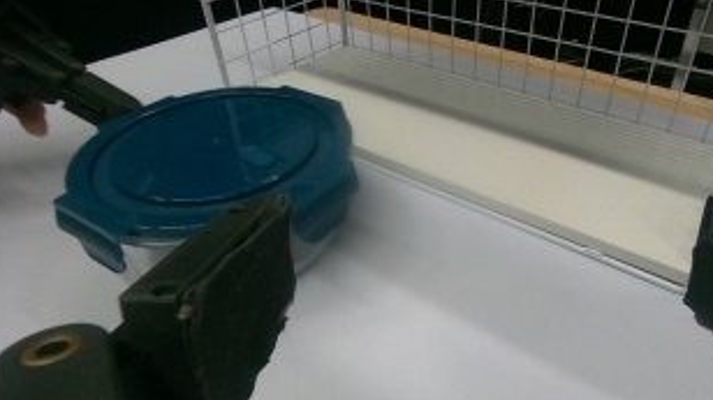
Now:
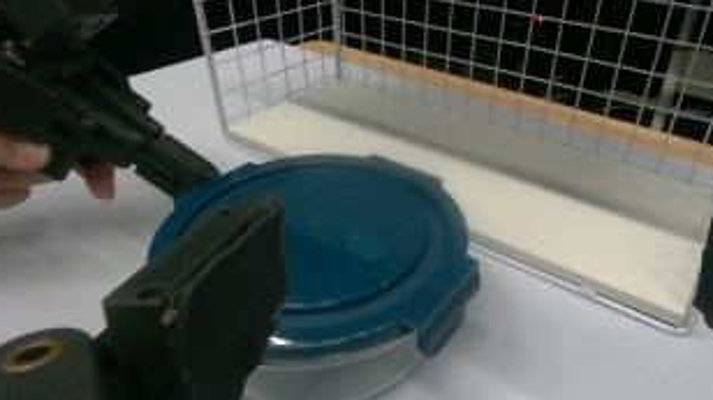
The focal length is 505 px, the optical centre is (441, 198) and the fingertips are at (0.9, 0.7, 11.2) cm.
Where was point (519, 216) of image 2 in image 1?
[523, 177]
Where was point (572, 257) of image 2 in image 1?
[578, 218]
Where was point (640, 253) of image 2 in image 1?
[649, 213]
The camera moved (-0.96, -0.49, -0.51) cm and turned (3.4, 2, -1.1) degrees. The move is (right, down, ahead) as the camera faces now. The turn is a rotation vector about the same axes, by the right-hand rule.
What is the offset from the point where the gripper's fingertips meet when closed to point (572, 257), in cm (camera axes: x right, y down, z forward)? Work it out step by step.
Match in image 1: (578, 218)
Lens distortion: small
Without the rotation = (578, 218) rotated by (-3.4, -2, 1.1) degrees = (559, 250)
Shift in x = 559 − 572 = -13 px
Pixels from centre = 559 − 441 = 118 px
Depth = (focal length × move right − pixels from centre × move ahead) / shift = (505 × (-0.96) − 118 × (-0.51)) / (-13) = (-484.8 − (-60.18)) / (-13) = -424.62 / (-13) = 32.7 cm
Right of the camera = (x − centre x) × depth / focal length = (572 − 441) × 32.7 / 505 = 8.5 cm
Down from the camera = (y − centre y) × depth / focal length = (257 − 198) × 32.7 / 505 = 3.8 cm
From the fingertips = (right, down, depth) − fingertips = (8.5, 3.8, 32.7) − (0.9, 0.7, 11.2) = (7.6, 3.1, 21.5) cm
Between the fingers? no
